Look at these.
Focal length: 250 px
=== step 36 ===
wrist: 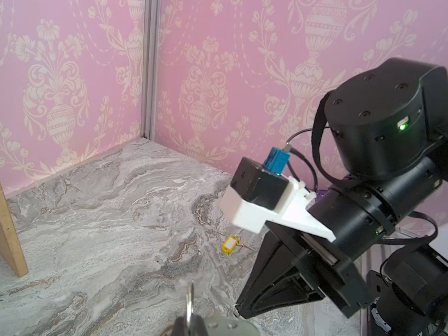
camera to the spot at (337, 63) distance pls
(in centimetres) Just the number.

64.6

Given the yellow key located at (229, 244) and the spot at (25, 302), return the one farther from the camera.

yellow key located at (229, 244)

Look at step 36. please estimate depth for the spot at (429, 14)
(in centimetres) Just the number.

56.3

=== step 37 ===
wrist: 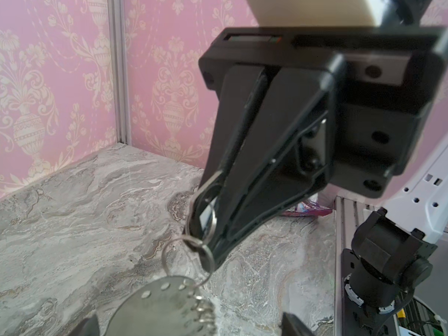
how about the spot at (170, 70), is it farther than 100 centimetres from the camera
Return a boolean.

false

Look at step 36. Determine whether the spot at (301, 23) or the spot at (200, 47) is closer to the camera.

spot at (301, 23)

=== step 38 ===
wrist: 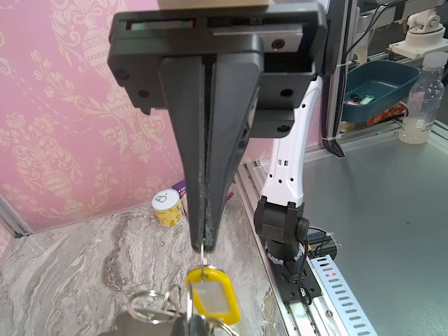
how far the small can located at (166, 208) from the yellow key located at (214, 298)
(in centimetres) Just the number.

52.3

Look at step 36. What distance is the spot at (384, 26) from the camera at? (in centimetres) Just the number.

59.3

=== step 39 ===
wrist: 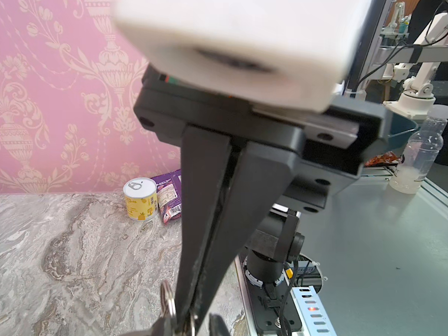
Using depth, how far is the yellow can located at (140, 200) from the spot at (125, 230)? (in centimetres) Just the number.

7.1

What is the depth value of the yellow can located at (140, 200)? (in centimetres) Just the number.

52.3

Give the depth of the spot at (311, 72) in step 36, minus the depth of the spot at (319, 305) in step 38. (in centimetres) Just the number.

21.5

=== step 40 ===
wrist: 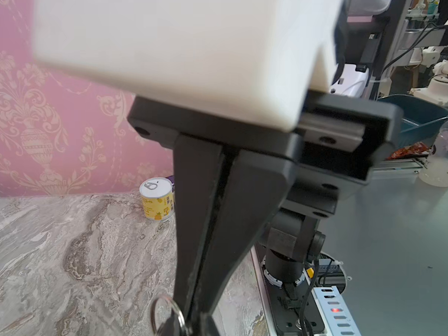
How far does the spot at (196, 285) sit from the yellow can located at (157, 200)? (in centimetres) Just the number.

45.6

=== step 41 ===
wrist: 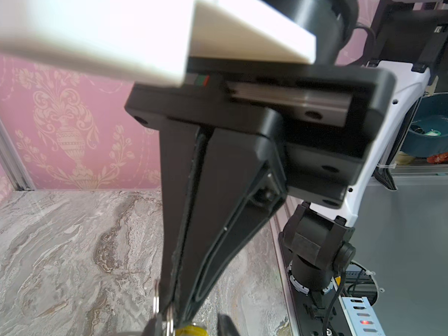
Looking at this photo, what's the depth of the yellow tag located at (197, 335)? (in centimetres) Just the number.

11.1

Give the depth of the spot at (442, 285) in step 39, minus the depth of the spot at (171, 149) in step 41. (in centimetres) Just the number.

38.9

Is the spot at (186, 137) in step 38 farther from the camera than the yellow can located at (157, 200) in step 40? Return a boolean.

false

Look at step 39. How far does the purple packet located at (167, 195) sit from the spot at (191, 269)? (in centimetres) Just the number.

50.3

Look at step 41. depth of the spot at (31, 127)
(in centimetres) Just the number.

63.1

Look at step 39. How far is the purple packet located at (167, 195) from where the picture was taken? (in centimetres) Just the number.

58.4

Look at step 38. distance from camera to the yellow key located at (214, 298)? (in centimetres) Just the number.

11.6

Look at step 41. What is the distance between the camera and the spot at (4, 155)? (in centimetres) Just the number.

64.1

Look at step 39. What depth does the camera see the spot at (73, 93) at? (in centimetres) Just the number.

55.9

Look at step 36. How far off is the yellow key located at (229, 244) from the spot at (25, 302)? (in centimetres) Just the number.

36.1

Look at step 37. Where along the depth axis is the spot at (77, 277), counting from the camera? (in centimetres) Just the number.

38.1

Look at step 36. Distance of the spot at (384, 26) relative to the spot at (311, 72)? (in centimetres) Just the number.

15.2

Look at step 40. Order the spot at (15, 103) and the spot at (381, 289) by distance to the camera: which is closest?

spot at (381, 289)

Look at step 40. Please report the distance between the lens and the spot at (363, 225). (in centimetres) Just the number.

56.6

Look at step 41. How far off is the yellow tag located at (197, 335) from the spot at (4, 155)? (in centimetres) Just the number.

82.3

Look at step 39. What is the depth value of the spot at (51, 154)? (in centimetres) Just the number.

61.5

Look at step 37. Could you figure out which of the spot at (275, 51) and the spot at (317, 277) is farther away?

spot at (317, 277)

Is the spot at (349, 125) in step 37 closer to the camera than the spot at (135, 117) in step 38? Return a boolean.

true

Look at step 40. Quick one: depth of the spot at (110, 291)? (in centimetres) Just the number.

40.5

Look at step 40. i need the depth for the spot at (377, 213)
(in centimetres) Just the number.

59.7

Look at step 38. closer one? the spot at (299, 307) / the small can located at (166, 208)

spot at (299, 307)

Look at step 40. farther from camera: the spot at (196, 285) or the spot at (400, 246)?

spot at (400, 246)

